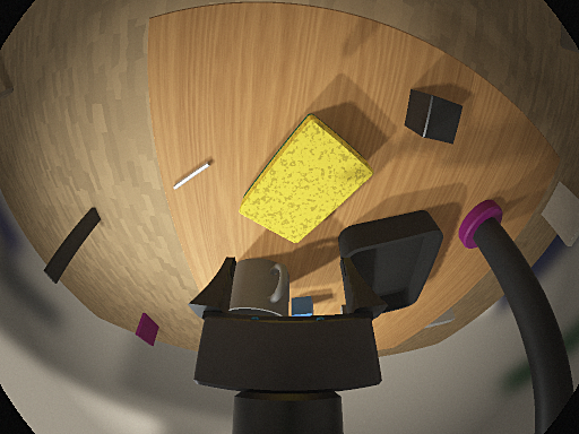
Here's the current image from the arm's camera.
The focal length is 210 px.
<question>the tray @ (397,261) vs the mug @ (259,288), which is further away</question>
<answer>The tray</answer>
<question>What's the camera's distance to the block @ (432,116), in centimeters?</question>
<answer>12.4 cm</answer>
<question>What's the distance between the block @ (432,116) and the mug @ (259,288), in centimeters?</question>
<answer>25.8 cm</answer>
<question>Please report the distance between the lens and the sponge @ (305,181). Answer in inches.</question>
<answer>6.9 in</answer>
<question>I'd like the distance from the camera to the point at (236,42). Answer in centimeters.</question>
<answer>12.3 cm</answer>
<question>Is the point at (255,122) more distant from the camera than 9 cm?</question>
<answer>Yes</answer>
